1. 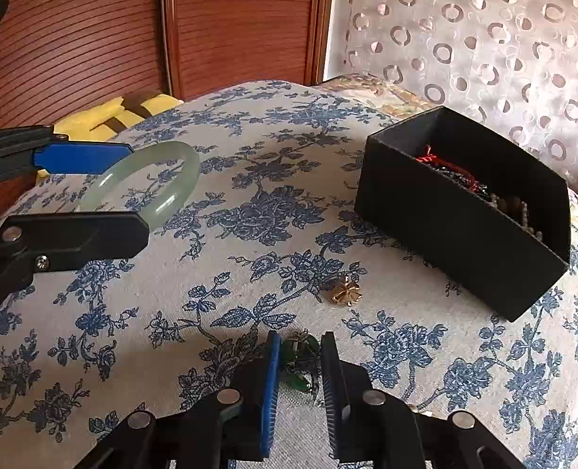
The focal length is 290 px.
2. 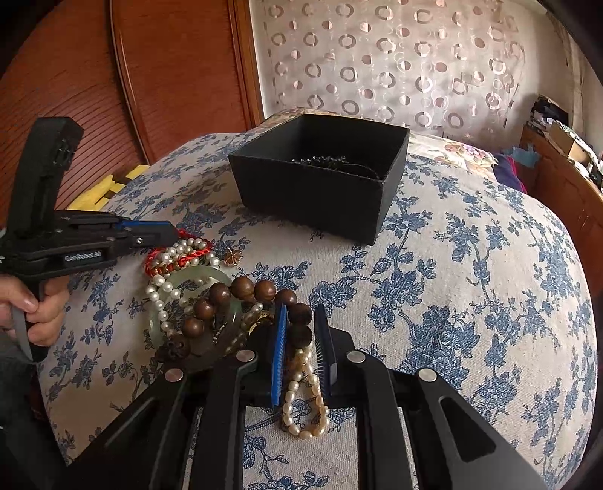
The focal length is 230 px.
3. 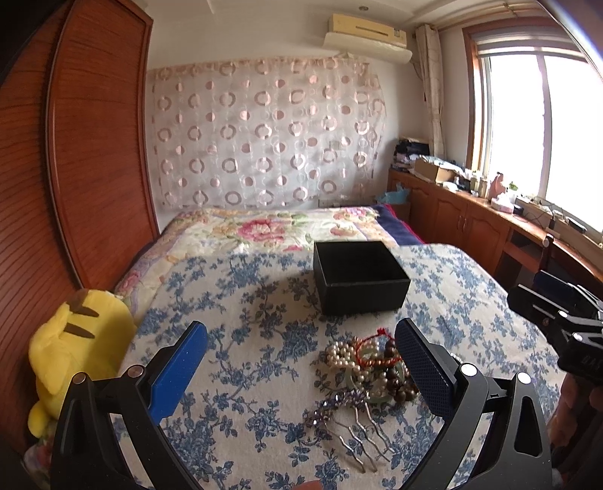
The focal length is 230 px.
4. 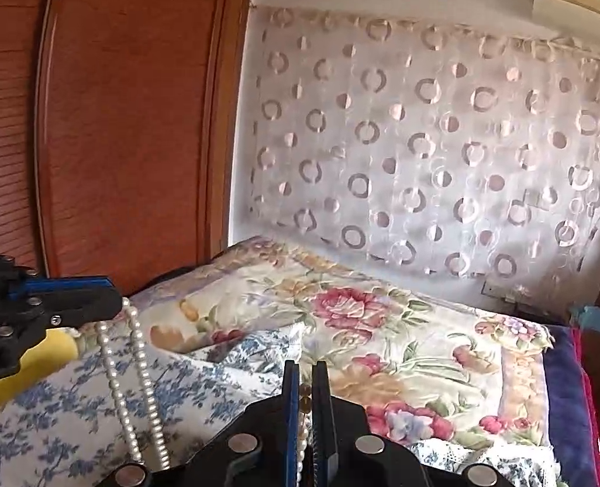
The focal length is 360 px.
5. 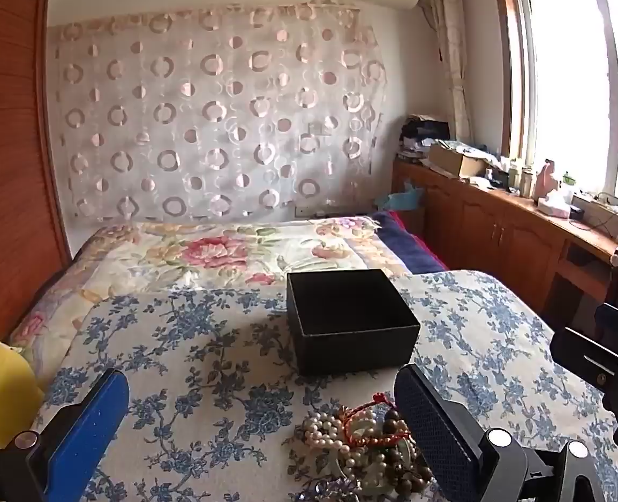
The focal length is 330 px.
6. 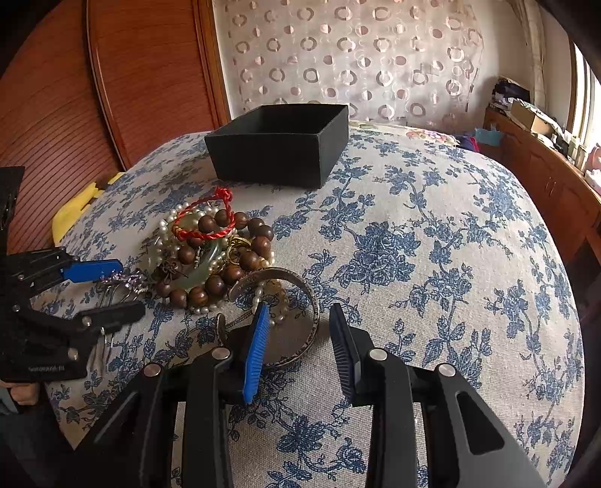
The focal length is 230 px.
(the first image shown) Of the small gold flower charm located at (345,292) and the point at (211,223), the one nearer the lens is the small gold flower charm located at (345,292).
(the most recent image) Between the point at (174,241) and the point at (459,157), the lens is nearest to the point at (174,241).
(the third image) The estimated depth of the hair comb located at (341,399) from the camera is 21.2 centimetres.
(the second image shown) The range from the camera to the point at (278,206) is 18.8 centimetres.
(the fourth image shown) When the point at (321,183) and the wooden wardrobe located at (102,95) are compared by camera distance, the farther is the point at (321,183).
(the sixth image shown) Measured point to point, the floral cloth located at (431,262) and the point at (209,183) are 24.4 centimetres apart.
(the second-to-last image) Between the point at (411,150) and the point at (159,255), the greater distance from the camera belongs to the point at (411,150).
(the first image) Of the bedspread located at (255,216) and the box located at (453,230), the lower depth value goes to the box.
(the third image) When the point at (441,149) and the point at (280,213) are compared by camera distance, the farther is the point at (441,149).
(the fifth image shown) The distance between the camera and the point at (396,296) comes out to 38.3 centimetres.
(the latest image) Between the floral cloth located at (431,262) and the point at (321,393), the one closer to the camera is the point at (321,393).
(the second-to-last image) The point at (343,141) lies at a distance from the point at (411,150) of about 50.1 centimetres.
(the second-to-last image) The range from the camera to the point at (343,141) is 221.8 centimetres.
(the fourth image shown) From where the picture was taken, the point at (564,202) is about 158.4 centimetres away.
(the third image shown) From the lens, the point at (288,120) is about 185.2 centimetres away.
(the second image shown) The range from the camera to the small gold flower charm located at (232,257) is 16.8 centimetres.
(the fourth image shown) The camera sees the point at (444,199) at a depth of 192.1 centimetres.
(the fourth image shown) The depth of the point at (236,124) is 234.9 centimetres.
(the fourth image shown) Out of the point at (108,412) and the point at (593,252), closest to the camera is the point at (108,412).
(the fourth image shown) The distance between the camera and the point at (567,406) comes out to 76.1 centimetres.
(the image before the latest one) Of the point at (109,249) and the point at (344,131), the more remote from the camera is the point at (344,131).
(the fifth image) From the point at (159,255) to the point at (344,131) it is 154.4 centimetres.
